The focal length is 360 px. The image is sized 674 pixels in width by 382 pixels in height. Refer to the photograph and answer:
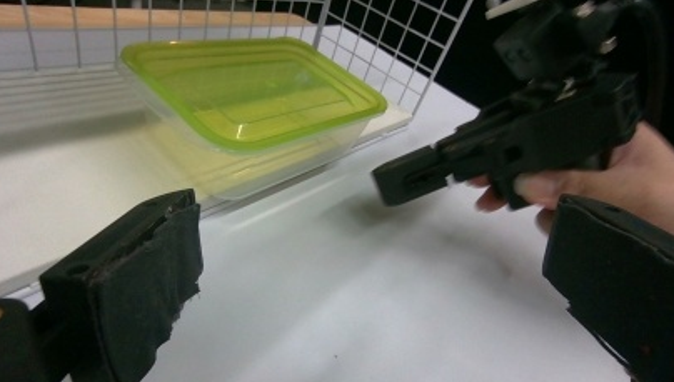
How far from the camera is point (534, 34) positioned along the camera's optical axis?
0.567 ft

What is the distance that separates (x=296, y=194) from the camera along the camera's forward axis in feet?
0.850

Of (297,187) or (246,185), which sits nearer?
(246,185)

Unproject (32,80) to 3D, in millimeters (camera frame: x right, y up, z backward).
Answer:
(-198, 72, -235)

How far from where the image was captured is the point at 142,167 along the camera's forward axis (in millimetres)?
211

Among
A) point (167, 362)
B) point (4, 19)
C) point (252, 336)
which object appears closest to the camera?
point (167, 362)

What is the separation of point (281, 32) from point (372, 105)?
29.4cm

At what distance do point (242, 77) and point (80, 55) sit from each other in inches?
5.12

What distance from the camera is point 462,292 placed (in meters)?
0.239

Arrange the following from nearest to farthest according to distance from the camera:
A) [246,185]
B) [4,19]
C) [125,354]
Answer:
1. [125,354]
2. [246,185]
3. [4,19]

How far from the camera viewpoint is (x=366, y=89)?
270mm

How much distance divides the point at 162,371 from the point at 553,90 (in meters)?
0.225

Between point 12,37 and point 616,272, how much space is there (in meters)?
0.376

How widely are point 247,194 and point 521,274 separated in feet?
0.693

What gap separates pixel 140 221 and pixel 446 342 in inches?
7.28

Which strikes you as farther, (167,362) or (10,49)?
(10,49)

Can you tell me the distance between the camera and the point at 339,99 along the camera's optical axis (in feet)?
0.898

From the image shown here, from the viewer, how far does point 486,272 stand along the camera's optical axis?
0.858 ft

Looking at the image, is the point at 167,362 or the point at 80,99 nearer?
the point at 167,362

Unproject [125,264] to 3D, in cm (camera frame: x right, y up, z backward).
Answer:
(-3.7, -1.3, -6.3)

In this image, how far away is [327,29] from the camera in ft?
1.873

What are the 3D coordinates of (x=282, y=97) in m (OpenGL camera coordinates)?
(-0.043, 0.074, -0.286)

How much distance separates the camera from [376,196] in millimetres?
289
